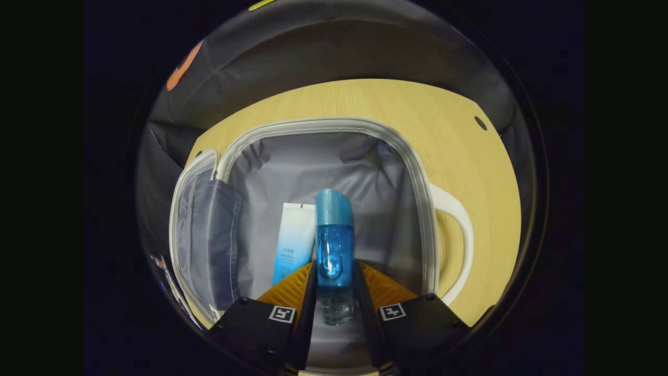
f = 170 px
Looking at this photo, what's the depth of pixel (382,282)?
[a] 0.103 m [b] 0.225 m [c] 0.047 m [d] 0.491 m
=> a
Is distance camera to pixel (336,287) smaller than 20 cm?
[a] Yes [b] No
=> a
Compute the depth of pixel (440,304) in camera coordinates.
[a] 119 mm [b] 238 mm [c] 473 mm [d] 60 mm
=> d
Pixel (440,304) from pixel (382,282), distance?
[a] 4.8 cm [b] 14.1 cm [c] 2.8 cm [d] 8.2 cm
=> a
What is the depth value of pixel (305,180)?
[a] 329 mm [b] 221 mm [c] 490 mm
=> b
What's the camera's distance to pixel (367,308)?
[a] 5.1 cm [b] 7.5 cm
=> b
